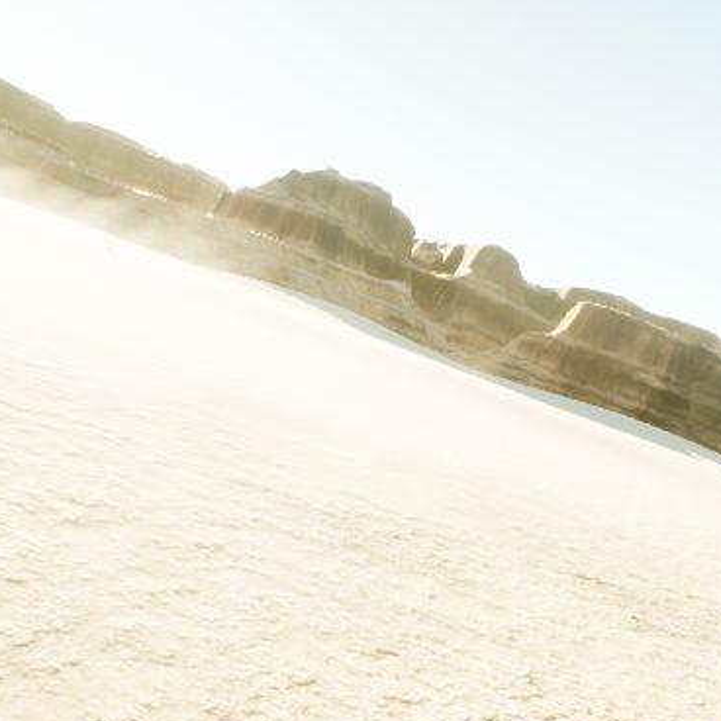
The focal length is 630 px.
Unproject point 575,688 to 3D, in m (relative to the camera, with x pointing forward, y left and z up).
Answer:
(3.93, -1.31, -2.06)

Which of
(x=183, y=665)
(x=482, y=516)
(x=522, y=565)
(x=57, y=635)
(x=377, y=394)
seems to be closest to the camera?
(x=57, y=635)

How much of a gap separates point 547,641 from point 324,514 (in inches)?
76.5

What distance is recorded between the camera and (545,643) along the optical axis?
4454 millimetres

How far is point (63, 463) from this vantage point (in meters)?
4.14

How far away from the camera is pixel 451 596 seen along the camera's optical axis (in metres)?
4.62

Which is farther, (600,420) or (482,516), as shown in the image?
(600,420)

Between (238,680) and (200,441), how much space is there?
3.59 m

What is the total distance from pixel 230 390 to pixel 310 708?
6837 millimetres

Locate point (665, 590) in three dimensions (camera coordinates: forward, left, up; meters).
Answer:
(7.40, -3.39, -2.65)

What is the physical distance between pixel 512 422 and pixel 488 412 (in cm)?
96

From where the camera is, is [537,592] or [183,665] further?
[537,592]

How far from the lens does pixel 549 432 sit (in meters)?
26.7

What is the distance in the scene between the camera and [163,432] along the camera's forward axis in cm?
581

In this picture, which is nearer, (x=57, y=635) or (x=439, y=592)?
(x=57, y=635)

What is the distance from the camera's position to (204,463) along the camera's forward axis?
17.6 ft

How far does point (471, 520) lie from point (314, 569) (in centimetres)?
341

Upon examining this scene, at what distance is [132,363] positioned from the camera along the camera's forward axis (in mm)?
8386

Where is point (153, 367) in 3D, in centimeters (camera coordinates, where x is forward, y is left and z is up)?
(869, 298, -12)

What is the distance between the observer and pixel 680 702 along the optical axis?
14.4 ft

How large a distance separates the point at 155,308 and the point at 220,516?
13.3 metres

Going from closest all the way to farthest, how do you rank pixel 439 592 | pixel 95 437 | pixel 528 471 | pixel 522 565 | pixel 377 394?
1. pixel 439 592
2. pixel 95 437
3. pixel 522 565
4. pixel 528 471
5. pixel 377 394

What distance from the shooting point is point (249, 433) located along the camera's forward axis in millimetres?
7057
